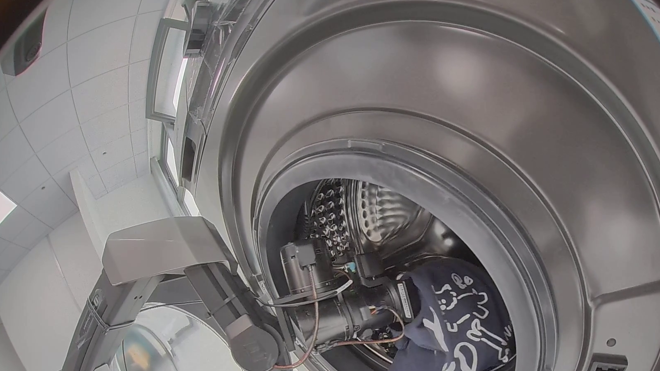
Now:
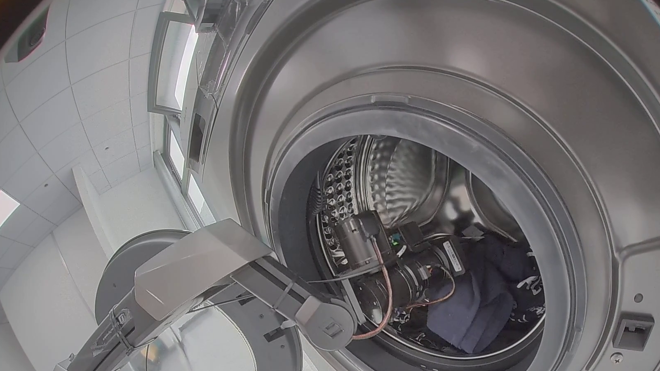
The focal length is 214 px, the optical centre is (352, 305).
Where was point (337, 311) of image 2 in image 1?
moved
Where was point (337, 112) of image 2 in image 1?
[316, 153]
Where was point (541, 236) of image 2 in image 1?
[510, 285]
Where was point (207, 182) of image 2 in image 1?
[200, 201]
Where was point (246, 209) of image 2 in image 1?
[237, 231]
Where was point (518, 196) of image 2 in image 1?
[489, 247]
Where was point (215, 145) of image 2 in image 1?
[205, 169]
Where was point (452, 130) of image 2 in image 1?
[425, 180]
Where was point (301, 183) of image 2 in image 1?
[287, 212]
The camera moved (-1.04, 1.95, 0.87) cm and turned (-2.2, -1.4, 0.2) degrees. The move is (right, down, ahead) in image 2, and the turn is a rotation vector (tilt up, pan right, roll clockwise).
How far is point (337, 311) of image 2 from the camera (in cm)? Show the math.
In image 1: it moved, so can't triangulate
Estimated depth ≈ 21.7 cm
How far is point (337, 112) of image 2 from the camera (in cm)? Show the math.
In image 1: (316, 153)
Lens distortion: too large to triangulate
Estimated depth ≈ 10.3 cm
